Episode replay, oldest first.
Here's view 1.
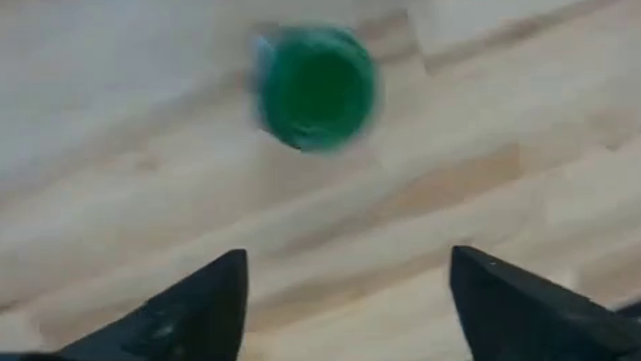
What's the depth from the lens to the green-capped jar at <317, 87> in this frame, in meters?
0.154 metres
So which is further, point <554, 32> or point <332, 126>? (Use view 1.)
Point <554, 32>
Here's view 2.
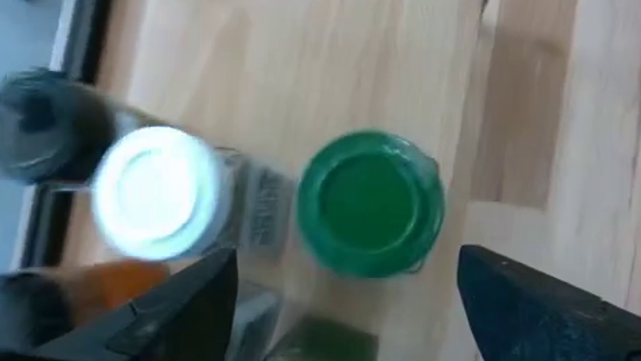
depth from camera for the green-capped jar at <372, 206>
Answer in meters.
0.131 metres
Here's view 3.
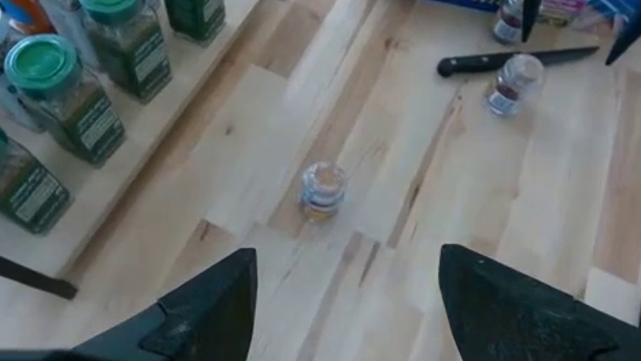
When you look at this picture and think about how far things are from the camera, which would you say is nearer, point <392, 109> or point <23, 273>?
Point <23, 273>
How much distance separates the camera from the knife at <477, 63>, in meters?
0.509 metres
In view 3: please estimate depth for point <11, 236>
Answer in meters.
0.332 metres
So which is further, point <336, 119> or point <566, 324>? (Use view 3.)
Point <336, 119>
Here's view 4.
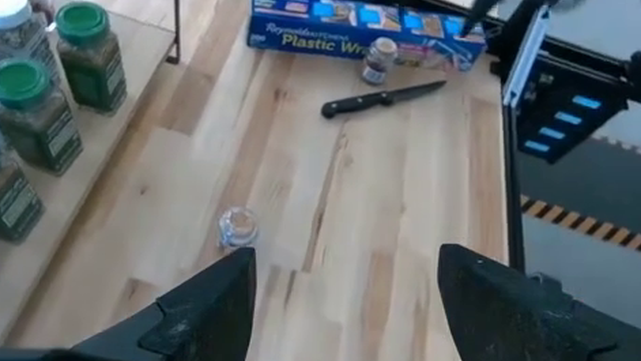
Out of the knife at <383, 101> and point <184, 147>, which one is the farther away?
The knife at <383, 101>
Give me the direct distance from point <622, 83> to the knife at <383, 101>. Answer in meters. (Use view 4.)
0.437 metres
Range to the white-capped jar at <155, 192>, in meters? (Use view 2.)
0.142 metres
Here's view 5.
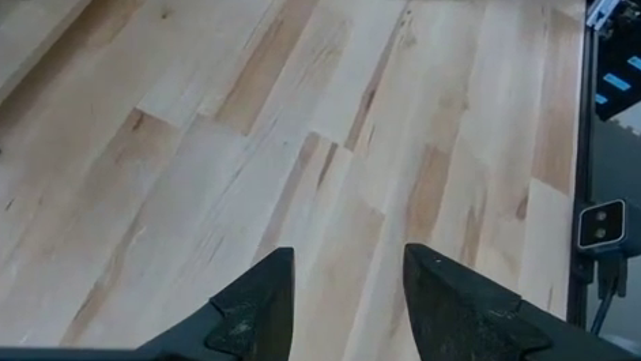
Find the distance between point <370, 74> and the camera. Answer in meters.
0.429 metres
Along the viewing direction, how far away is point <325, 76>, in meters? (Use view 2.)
0.247 metres
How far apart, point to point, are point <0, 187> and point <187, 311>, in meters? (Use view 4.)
0.328 metres
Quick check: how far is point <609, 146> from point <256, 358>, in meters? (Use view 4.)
1.935 metres
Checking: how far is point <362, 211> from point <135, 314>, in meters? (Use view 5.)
0.188 metres
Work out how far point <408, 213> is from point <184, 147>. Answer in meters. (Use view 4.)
0.278 metres
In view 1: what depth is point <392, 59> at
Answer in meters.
0.262 metres
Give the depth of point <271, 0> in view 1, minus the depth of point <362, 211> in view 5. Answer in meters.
-0.125 metres
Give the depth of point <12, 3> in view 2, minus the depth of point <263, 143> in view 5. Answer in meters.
0.939 metres
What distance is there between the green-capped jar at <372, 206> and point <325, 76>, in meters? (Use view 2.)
0.134 metres
